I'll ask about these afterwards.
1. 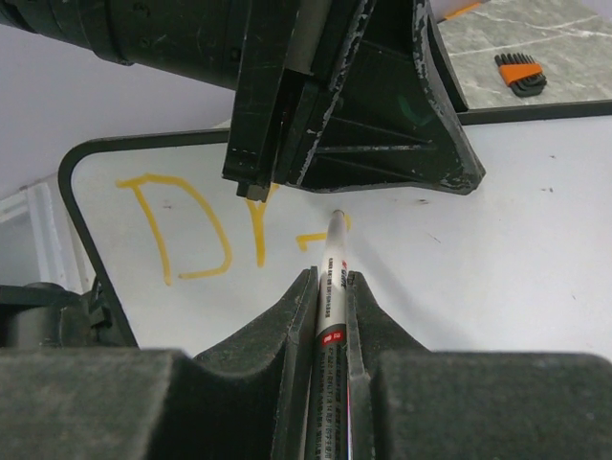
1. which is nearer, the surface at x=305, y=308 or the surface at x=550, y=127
surface at x=305, y=308
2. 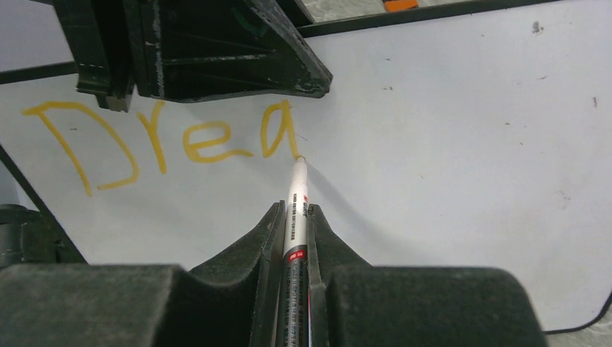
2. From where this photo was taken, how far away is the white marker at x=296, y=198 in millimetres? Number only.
144
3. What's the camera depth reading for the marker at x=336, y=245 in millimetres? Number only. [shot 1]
154
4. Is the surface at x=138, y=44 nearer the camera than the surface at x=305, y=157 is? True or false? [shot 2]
true
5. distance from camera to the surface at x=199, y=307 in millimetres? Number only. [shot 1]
221
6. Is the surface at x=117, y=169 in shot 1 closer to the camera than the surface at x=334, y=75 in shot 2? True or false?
false
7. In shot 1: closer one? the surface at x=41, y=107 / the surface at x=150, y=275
surface at x=150, y=275
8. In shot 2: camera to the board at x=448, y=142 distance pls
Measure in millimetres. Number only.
184
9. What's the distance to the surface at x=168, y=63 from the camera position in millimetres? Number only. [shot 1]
117
